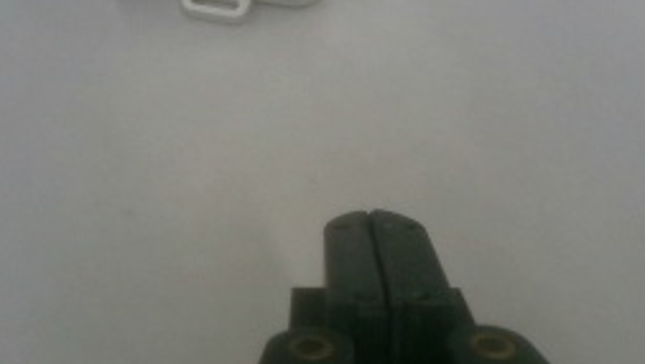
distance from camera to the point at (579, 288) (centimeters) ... 16.8
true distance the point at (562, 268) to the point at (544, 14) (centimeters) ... 8.7
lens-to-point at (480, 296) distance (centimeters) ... 16.7
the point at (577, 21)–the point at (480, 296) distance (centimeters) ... 10.0
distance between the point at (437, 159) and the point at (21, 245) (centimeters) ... 13.2
